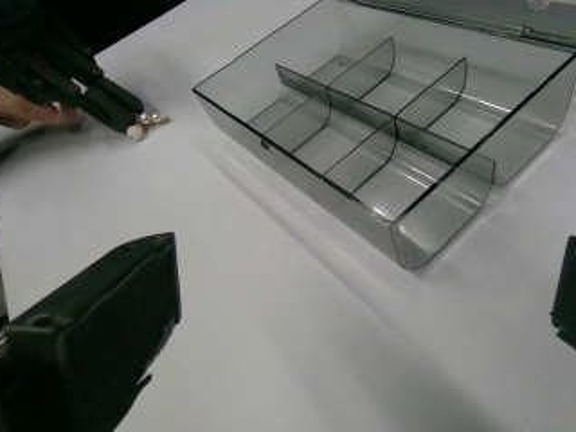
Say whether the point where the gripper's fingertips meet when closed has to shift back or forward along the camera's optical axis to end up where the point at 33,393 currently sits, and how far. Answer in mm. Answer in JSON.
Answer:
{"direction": "back", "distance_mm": 54}

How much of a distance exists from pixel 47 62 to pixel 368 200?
290 mm

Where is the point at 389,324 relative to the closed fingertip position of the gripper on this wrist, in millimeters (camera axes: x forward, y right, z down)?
(54, 24, 40)

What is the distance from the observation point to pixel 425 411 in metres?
0.14

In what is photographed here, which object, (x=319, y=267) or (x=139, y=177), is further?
(x=139, y=177)

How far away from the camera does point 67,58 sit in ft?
1.11

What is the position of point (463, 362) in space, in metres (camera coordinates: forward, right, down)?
(0.145, 0.068, 0.057)

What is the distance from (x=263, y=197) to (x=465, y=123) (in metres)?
0.13

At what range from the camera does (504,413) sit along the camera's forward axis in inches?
5.12

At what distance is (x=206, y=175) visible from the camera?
27.7cm

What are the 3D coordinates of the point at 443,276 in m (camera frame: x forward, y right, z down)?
(0.169, 0.070, 0.027)

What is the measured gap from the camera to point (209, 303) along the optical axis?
0.686 ft

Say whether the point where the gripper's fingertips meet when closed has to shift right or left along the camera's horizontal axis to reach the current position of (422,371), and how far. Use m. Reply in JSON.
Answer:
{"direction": "right", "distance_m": 0.033}

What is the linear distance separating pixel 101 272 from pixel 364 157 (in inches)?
7.09

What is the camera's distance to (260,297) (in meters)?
0.20

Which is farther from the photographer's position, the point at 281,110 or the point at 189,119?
the point at 189,119

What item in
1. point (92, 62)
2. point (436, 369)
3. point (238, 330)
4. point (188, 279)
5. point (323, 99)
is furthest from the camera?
point (92, 62)

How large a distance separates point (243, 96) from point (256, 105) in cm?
1.3

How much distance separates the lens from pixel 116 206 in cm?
29.5

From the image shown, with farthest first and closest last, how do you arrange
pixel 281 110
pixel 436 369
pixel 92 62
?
pixel 92 62 > pixel 281 110 > pixel 436 369

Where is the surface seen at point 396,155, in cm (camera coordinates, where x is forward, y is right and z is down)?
(21.8, 6.2, -3.4)

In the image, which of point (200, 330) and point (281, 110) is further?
point (281, 110)

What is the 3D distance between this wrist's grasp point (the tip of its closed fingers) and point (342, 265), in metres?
0.08

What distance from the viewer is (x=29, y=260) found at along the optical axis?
293 mm

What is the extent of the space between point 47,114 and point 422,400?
0.36m

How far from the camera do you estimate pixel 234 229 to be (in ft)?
0.77

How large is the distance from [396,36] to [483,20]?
6.4 cm
